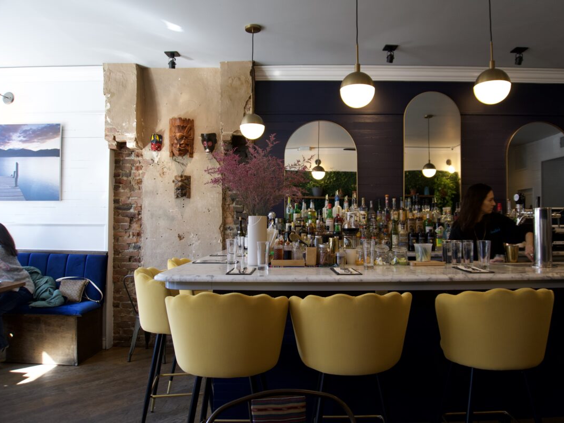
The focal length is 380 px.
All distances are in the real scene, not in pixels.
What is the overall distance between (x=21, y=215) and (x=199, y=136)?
2.41 metres

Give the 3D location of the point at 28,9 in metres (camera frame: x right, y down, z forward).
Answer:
(-2.32, -1.84, 3.58)

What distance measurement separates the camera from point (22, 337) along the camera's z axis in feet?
13.4

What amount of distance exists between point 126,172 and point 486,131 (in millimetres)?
4521

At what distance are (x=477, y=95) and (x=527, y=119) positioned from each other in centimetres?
224

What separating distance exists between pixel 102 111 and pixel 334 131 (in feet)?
9.51

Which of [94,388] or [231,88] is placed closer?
[94,388]

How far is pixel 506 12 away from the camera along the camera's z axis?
3441 mm

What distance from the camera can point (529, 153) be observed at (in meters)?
4.73

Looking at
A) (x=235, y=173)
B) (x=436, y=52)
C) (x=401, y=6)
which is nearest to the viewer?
(x=235, y=173)

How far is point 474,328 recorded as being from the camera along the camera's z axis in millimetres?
1795

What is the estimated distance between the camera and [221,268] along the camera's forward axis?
2401mm

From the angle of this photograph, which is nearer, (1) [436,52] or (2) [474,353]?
(2) [474,353]

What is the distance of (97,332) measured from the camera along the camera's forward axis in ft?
14.5

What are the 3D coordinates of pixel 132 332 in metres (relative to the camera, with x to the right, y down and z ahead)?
(-1.80, 1.46, 4.69)

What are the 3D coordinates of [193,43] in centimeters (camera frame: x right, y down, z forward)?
(-95, -181, 416)

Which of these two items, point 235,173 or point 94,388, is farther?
point 94,388

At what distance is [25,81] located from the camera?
16.2ft

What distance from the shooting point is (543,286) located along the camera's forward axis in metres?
2.13

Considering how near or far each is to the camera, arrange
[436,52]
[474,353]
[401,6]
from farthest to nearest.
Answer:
[436,52], [401,6], [474,353]

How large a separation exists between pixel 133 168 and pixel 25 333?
2.11 metres

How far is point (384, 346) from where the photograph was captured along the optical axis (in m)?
1.73

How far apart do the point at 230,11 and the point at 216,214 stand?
7.23 ft
